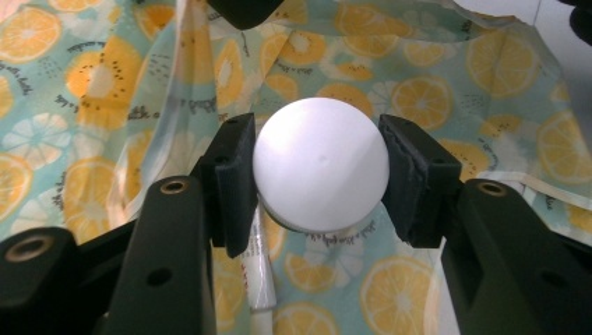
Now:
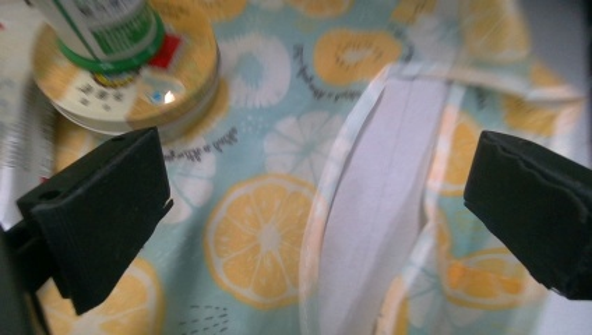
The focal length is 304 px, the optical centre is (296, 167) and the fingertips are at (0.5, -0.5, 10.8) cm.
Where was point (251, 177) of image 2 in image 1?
[386, 257]
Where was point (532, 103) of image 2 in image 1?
out of view
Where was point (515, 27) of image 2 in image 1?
[583, 162]
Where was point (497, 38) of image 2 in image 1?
[566, 165]
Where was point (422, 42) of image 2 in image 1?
[504, 154]
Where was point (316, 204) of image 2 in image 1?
[433, 281]
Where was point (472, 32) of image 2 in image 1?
[545, 156]
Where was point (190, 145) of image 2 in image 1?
[348, 234]
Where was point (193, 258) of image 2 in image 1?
[354, 311]
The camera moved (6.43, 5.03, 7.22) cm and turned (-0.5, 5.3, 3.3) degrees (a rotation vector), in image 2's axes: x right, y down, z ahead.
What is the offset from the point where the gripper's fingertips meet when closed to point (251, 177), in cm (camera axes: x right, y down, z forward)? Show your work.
Same point in image 1: (386, 257)
Lens distortion: small
Corrected for the turn = (386, 257) rotated by (0.5, -5.3, -3.3) degrees = (361, 248)
Shift in x = 361 - 251 = 110 px
Pixels from centre = 361 - 296 = 65 px
Depth = (focal length * move right - pixels from centre * move ahead) / shift = (304 * 6.43 - 65 * 7.22) / 110 = (1954.72 - 469.3) / 110 = 1485.42 / 110 = 13.5 cm
Right of the camera = (x - centre x) * depth / focal length = (251 - 296) * 13.5 / 304 = -2.0 cm
Down from the camera = (y - centre y) * depth / focal length = (177 - 167) * 13.5 / 304 = 0.4 cm
Offset = (right, down, depth) - fingertips = (-2.0, 0.4, 13.5) - (0.5, -0.5, 10.8) = (-2.5, 0.9, 2.7) cm
Between the fingers? no
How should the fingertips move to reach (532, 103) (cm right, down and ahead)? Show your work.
Same point in image 1: out of view, so can't triangulate
Estimated depth ~ 15.6 cm
Right of the camera ~ 12.3 cm
Down from the camera ~ -3.3 cm
Offset = (right, down, depth) - fingertips = (12.3, -3.3, 15.6) - (0.5, -0.5, 10.8) = (11.8, -2.8, 4.8) cm
Between the fingers? no
